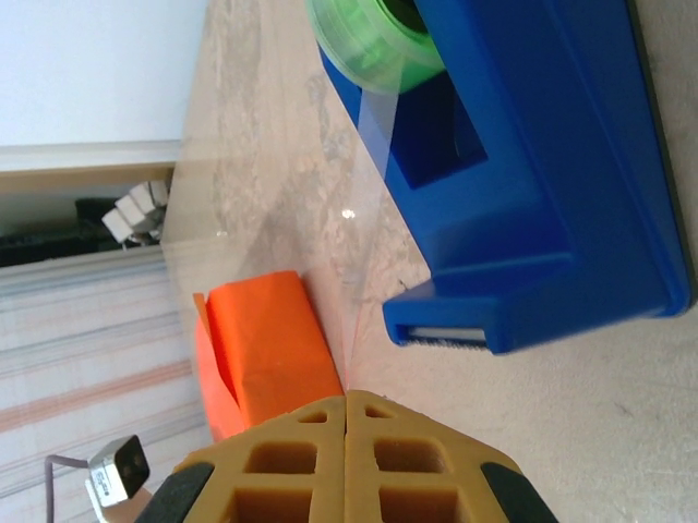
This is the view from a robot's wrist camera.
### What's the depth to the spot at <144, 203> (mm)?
About 3018 millimeters.

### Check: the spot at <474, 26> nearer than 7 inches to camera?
yep

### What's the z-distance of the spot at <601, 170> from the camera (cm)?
About 10.0 centimeters.

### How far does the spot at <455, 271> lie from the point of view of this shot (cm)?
12.5 centimeters, roughly.

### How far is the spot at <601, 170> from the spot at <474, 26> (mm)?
About 44 millimeters apart.

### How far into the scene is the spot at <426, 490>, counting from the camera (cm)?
Estimated at 5.9 centimeters.

